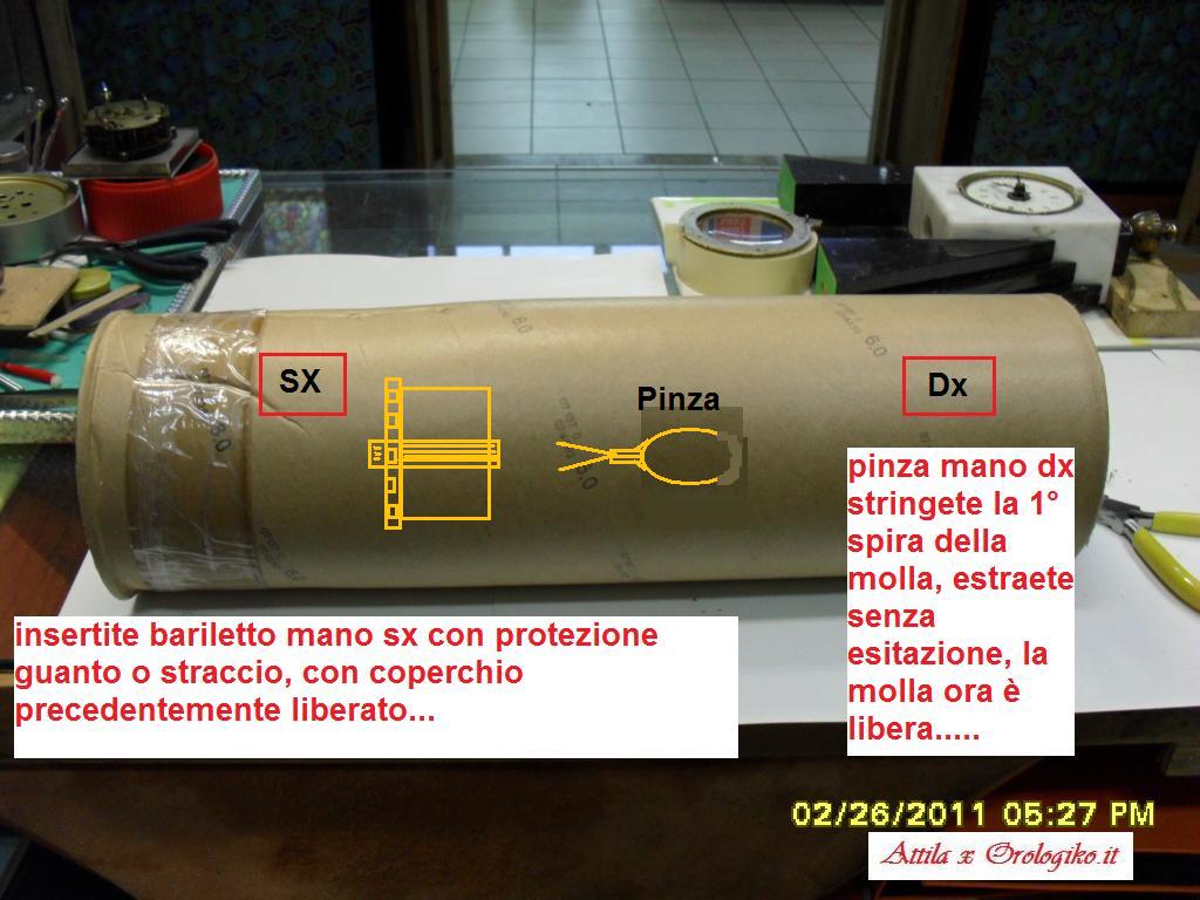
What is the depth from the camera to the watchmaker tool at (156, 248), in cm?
97.2
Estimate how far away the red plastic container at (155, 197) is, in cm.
100.9
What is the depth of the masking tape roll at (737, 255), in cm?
99.3
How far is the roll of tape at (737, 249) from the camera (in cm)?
99.3
